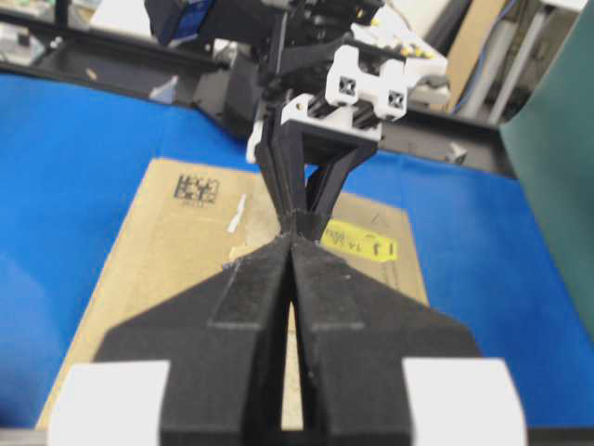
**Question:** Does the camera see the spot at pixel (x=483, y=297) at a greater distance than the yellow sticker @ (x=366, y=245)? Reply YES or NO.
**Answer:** YES

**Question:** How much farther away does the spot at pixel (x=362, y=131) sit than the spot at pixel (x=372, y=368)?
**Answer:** 10.8 inches more distance.

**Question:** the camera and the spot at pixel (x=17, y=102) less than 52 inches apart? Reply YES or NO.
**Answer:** YES

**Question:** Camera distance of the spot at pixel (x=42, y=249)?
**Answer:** Looks like 19.7 inches.

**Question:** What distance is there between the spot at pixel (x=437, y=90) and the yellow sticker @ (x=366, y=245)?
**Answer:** Approximately 31.9 inches.

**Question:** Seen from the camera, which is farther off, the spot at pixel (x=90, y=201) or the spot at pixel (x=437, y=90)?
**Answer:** Probably the spot at pixel (x=437, y=90).

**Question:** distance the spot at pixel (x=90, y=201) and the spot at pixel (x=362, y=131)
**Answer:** They're about 12.6 inches apart.

